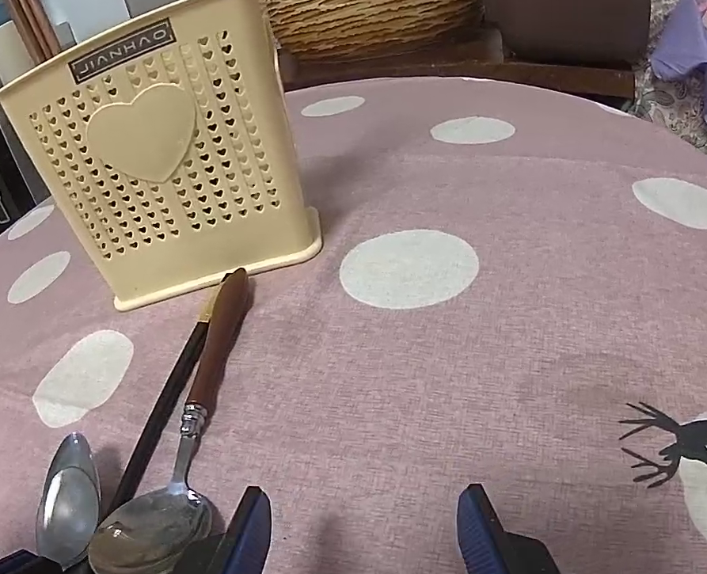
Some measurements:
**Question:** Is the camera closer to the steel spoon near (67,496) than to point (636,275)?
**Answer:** Yes.

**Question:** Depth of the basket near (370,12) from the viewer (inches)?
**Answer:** 24.7 inches.

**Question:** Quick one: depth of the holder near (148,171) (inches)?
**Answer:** 9.0 inches.

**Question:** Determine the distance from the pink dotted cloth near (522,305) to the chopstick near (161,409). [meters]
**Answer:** 0.168 meters.

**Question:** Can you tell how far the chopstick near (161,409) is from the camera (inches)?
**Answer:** 7.8 inches.

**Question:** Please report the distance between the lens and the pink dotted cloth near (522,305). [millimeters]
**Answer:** 211 millimeters.

